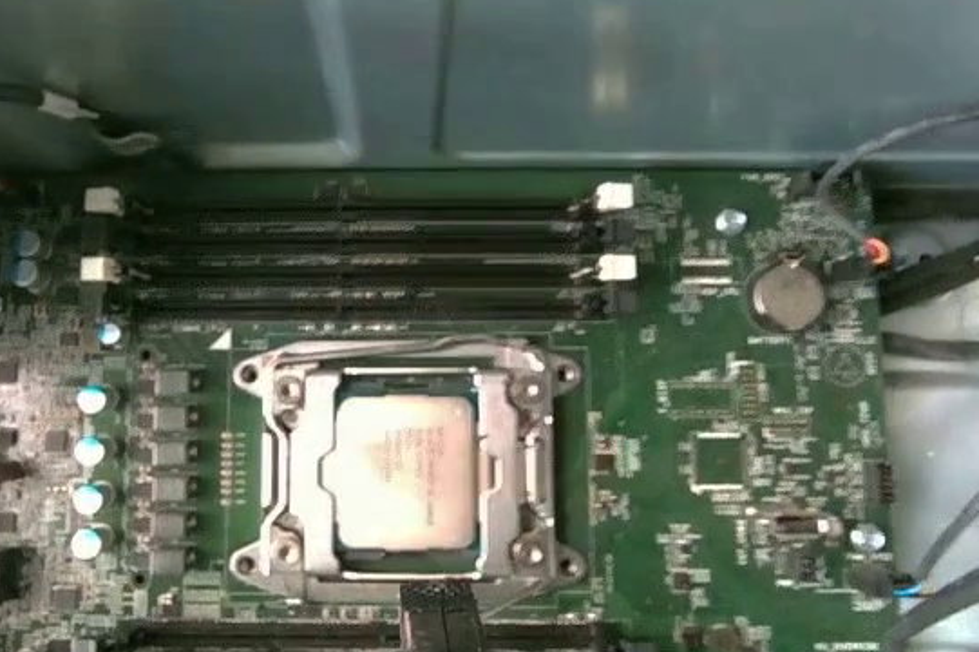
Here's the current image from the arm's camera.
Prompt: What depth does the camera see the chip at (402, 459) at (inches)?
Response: ~8.0 in

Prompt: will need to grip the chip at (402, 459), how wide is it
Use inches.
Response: ~1.7 in

